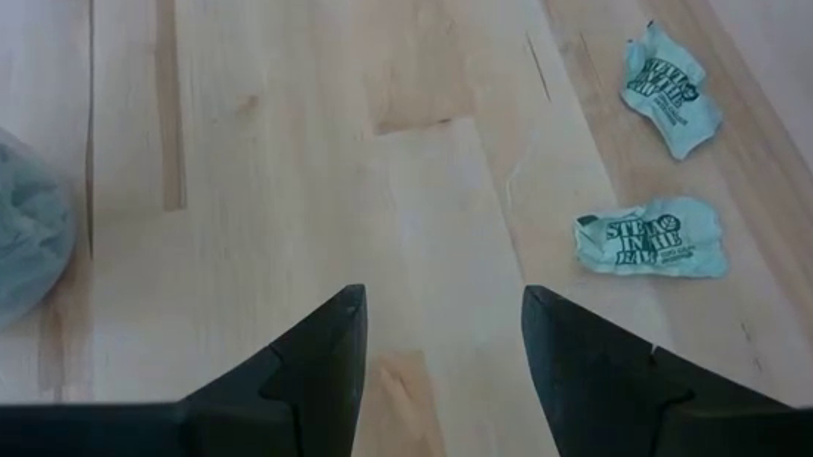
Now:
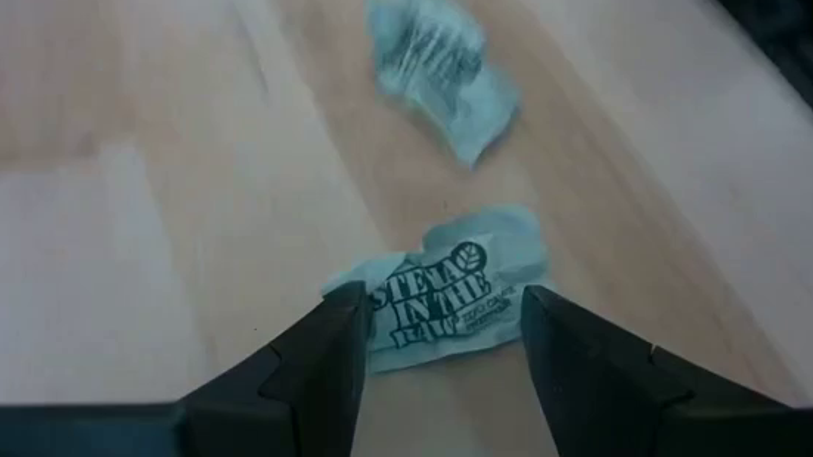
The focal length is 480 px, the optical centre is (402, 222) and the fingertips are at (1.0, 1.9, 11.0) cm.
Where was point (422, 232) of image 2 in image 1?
[644, 198]
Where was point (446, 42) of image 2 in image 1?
[675, 79]
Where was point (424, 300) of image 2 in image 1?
[641, 238]
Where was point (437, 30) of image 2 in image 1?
[669, 70]
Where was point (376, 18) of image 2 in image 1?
[630, 59]
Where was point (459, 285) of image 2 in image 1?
[661, 236]
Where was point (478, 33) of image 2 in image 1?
[699, 72]
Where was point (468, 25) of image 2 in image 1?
[693, 66]
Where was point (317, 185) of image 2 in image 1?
[579, 160]
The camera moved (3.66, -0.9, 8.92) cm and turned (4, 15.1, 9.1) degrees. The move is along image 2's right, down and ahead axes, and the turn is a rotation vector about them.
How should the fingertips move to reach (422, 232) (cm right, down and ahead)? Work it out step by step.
Same point in image 1: (644, 198)
Lens distortion: small
With the camera's turn undone = (644, 198) rotated by (-4, -15.1, -9.1) degrees = (497, 207)
Disparity in x = 497 - 422 = 75 px
Pixels from centre = 497 - 402 = 95 px
Depth = (focal length · move right - pixels from centre · move ahead) / disparity = (480 · 3.66 - 95 · 8.92) / 75 = (1756.8 - 847.4) / 75 = 909.4 / 75 = 12.1 cm
Right of the camera = (x - centre x) · depth / focal length = (422 - 402) · 12.1 / 480 = 0.5 cm
Down from the camera = (y - centre y) · depth / focal length = (232 - 222) · 12.1 / 480 = 0.3 cm
From the fingertips = (right, down, depth) - fingertips = (0.5, 0.3, 12.1) - (1.0, 1.9, 11.0) = (-0.5, -1.6, 1.1) cm
Between the fingers? no
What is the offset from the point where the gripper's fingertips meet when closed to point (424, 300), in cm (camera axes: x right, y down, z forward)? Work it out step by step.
Same point in image 1: (641, 238)
Lens distortion: small
With the camera's turn undone = (641, 238) rotated by (-4, -15.1, -9.1) degrees = (501, 244)
Disparity in x = 501 - 424 = 77 px
Pixels from centre = 501 - 402 = 99 px
Depth = (focal length · move right - pixels from centre · move ahead) / disparity = (480 · 3.66 - 99 · 8.92) / 77 = (1756.8 - 883.08) / 77 = 873.72 / 77 = 11.3 cm
Right of the camera = (x - centre x) · depth / focal length = (424 - 402) · 11.3 / 480 = 0.5 cm
Down from the camera = (y - centre y) · depth / focal length = (300 - 222) · 11.3 / 480 = 1.8 cm
From the fingertips = (right, down, depth) - fingertips = (0.5, 1.8, 11.3) - (1.0, 1.9, 11.0) = (-0.5, -0.1, 0.3) cm
Between the fingers? yes
